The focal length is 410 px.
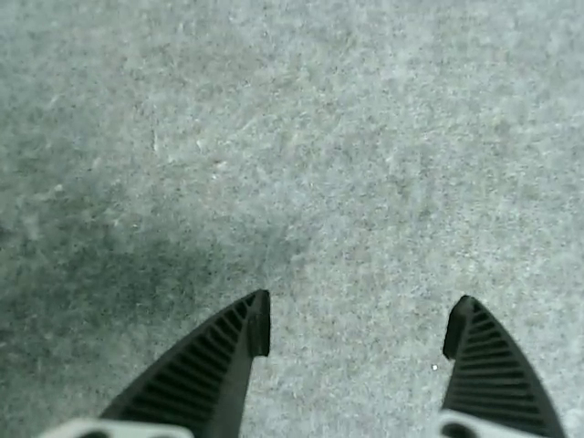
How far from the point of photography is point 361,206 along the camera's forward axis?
20.0 cm

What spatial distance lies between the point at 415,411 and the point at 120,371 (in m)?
0.134

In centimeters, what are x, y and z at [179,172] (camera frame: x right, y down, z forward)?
(-6.0, -2.4, 20.2)

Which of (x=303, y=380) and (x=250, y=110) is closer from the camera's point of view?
(x=303, y=380)

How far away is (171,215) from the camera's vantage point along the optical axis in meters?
0.198

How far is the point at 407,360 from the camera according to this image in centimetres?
18.9

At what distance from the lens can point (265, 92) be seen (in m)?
0.211

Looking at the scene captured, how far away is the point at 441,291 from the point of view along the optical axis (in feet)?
0.637

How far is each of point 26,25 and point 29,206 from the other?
100 millimetres

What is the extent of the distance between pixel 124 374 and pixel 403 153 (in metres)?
0.168

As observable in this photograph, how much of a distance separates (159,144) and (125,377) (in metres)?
0.110

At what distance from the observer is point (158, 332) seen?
18.9 centimetres

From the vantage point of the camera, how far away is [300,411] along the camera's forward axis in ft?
0.607

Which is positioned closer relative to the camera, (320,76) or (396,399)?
(396,399)

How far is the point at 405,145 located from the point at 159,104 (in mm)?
126

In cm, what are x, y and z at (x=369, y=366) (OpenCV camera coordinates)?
(3.1, 6.7, 18.9)

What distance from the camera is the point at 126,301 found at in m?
0.192

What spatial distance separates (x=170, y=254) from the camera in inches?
7.68

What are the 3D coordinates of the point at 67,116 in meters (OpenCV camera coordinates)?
(-0.118, -0.052, 0.207)

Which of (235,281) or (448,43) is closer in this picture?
(235,281)

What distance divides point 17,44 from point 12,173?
0.234 feet
